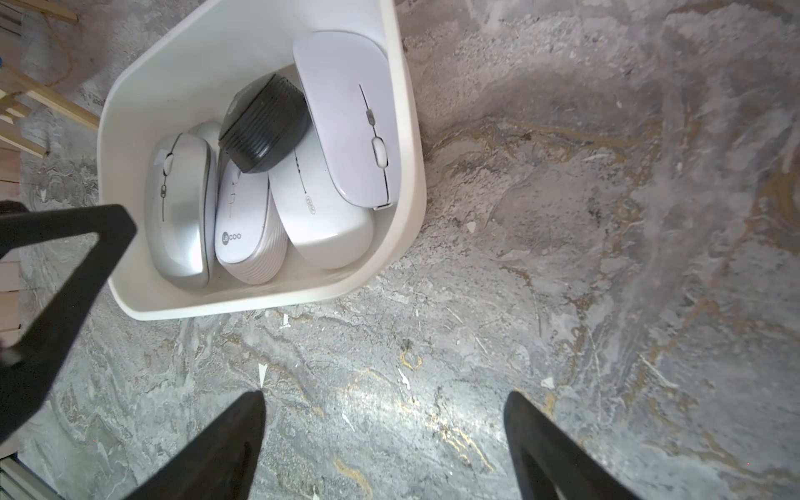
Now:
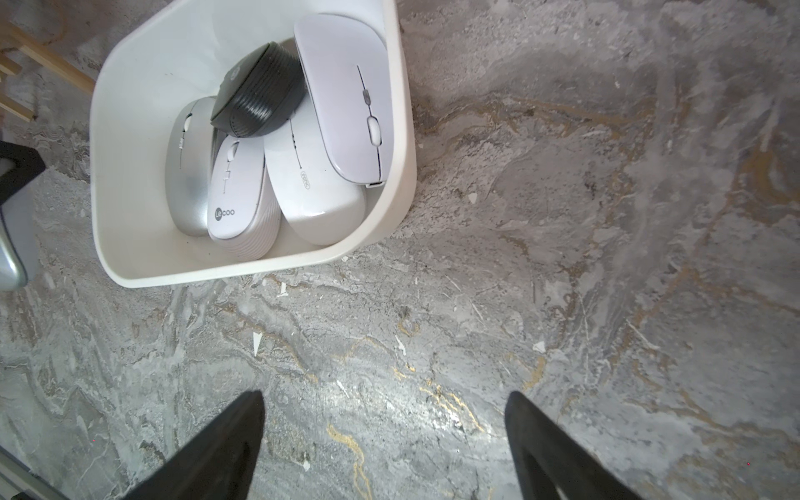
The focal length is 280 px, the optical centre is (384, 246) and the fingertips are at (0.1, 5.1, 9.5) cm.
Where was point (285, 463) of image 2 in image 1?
[295, 496]
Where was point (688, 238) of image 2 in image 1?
[705, 268]
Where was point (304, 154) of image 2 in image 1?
[308, 179]
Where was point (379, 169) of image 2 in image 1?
[386, 191]
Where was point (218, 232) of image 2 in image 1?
[226, 257]
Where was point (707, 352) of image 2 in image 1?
[732, 392]
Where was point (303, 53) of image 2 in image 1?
[304, 77]
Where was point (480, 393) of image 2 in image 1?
[488, 430]
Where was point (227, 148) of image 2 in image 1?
[231, 170]
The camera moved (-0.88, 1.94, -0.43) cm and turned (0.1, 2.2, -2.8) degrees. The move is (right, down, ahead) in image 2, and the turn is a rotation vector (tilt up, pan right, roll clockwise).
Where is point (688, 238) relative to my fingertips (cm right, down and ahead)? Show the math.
In image 1: (705, 268)
Lens distortion: small
With the camera's turn undone = (705, 268) rotated by (-0.1, -2.2, 2.8) degrees = (680, 282)
Shift in y = 282 − 238 = 44 px
Pixels from centre = 282 − 246 = 36 px
Depth = (focal length × move down − pixels from centre × move ahead) ÷ shift = (280 × 1.94 − 36 × (-0.43)) ÷ 44 = (543.2 − (-15.48)) ÷ 44 = 558.68 ÷ 44 = 12.7 cm
Right of the camera = (x − centre x) × depth ÷ focal length = (688 − 384) × 12.7 ÷ 280 = 13.8 cm
Down from the camera = (y − centre y) × depth ÷ focal length = (238 − 246) × 12.7 ÷ 280 = -0.4 cm
From the fingertips = (right, down, depth) − fingertips = (13.8, -0.4, 12.7) − (0.1, 5.1, 9.5) = (13.7, -5.5, 3.2) cm
Would the fingertips close on that exact spot? no
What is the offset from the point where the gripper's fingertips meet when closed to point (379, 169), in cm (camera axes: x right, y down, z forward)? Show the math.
In image 1: (386, 191)
Lens distortion: small, but non-square pixels can throw off triangulation
Depth ≈ 16.4 cm
Right of the camera ≈ -0.3 cm
Down from the camera ≈ -4.2 cm
From the fingertips = (right, down, depth) − fingertips = (-0.3, -4.2, 16.4) − (0.1, 5.1, 9.5) = (-0.4, -9.3, 6.9) cm
Would the fingertips close on that exact spot? no
